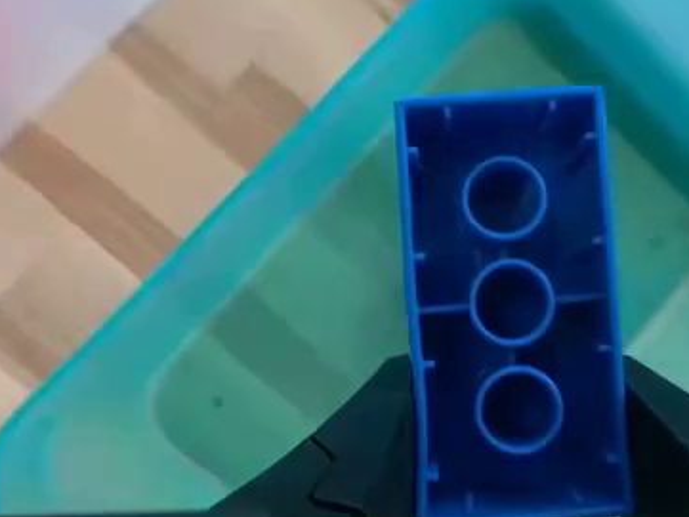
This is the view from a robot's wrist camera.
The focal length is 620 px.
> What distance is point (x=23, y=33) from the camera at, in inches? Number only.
6.4
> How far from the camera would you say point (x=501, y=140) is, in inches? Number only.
3.9
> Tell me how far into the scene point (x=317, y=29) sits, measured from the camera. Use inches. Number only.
7.8
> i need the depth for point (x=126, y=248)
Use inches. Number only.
7.7
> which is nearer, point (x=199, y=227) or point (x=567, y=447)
point (x=567, y=447)
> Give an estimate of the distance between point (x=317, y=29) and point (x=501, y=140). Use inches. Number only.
4.6
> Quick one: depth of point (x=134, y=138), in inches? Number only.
7.7
